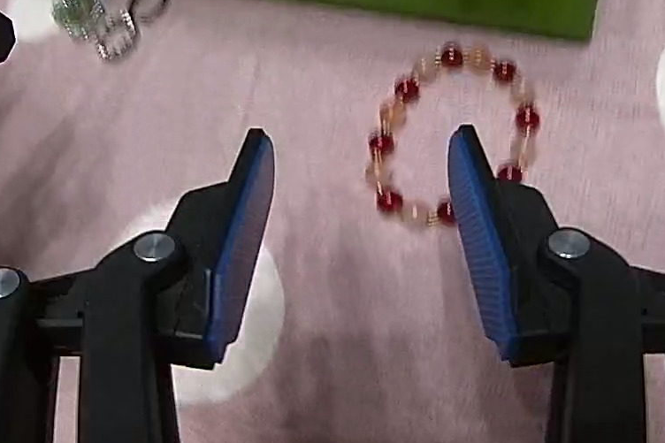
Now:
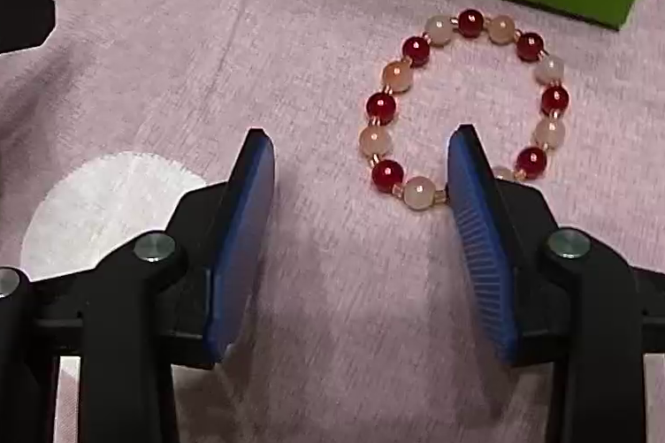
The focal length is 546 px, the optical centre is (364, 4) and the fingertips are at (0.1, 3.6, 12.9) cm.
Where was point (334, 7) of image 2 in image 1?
[337, 57]
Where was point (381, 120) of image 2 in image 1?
[382, 152]
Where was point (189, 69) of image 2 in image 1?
[219, 126]
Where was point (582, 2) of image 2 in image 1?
[551, 23]
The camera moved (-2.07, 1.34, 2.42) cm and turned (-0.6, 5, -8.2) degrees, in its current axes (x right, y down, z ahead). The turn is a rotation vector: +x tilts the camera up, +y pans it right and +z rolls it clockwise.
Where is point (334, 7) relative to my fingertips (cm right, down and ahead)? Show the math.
Same point in image 1: (337, 57)
Lens distortion: small
Corrected for the turn = (337, 57) rotated by (0.6, -5, 8.2) degrees = (282, 44)
Shift in x = 282 - 334 = -52 px
Pixels from centre = 282 - 364 = -82 px
Depth = (focal length × move right - pixels from centre × move ahead) / shift = (546 × (-2.07) - (-82) × 2.42) / (-52) = (-1130.22 - (-198.44)) / (-52) = -931.78 / (-52) = 17.9 cm
Right of the camera = (x - centre x) × depth / focal length = (334 - 364) × 17.9 / 546 = -1.0 cm
Down from the camera = (y - centre y) × depth / focal length = (7 - 4) × 17.9 / 546 = 0.1 cm
Offset = (right, down, depth) - fingertips = (-1.0, 0.1, 17.9) - (0.1, 3.6, 12.9) = (-1.1, -3.5, 5.0) cm
If I closed now, would that point be between the fingertips? no
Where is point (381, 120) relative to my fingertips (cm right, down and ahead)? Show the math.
Same point in image 1: (382, 152)
Lens distortion: small
Corrected for the turn = (382, 152) rotated by (0.6, -5, 8.2) degrees = (314, 144)
Shift in x = 314 - 381 = -67 px
Pixels from centre = 314 - 364 = -50 px
Depth = (focal length × move right - pixels from centre × move ahead) / shift = (546 × (-2.07) - (-50) × 2.42) / (-67) = (-1130.22 - (-121)) / (-67) = -1009.22 / (-67) = 15.1 cm
Right of the camera = (x - centre x) × depth / focal length = (381 - 364) × 15.1 / 546 = 0.5 cm
Down from the camera = (y - centre y) × depth / focal length = (120 - 4) × 15.1 / 546 = 3.2 cm
Offset = (right, down, depth) - fingertips = (0.5, 3.2, 15.1) - (0.1, 3.6, 12.9) = (0.4, -0.4, 2.2) cm
If I closed now, would that point be between the fingertips? no
